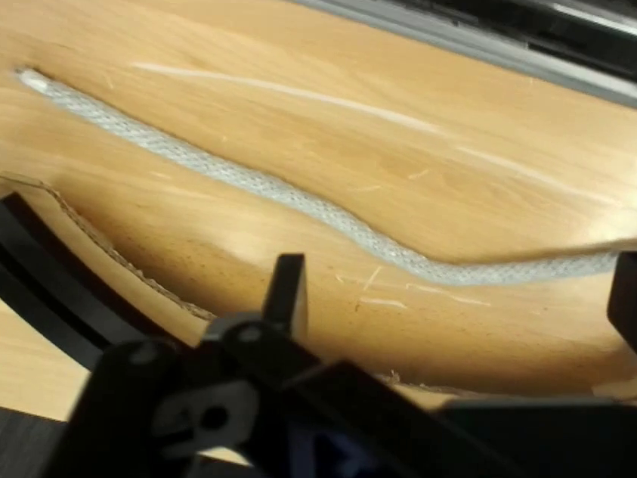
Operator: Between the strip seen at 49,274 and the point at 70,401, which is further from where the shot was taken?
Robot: point at 70,401
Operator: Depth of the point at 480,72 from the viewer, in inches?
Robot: 15.6
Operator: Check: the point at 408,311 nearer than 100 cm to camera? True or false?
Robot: True
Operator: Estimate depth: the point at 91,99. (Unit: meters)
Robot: 0.449
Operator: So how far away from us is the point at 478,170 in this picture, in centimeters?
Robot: 42.6
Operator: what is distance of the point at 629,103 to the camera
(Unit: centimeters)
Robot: 38.9
